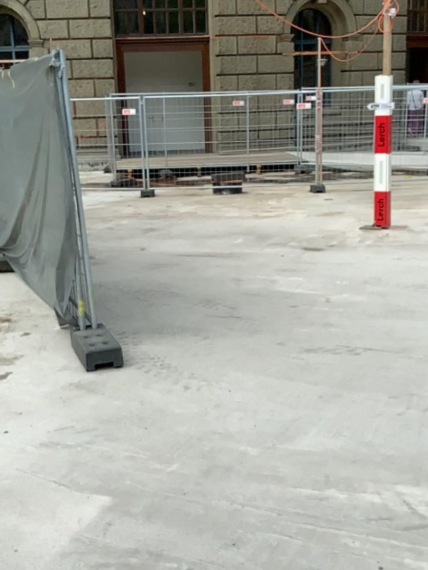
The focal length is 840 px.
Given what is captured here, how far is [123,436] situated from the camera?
14.1 ft

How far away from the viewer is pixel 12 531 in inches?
131

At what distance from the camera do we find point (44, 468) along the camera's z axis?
12.9ft

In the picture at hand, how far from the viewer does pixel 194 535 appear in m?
3.28

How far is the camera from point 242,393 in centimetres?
490

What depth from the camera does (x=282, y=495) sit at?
3602 mm

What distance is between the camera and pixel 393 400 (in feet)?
15.6

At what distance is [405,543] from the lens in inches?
125
